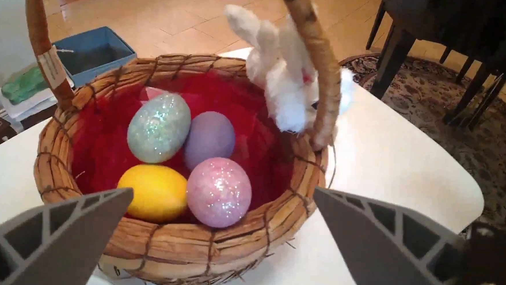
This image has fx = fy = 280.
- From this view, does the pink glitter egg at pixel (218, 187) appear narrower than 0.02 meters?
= no
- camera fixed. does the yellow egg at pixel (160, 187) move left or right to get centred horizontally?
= right
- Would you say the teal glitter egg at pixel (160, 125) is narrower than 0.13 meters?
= yes
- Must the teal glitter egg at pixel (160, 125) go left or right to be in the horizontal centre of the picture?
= right
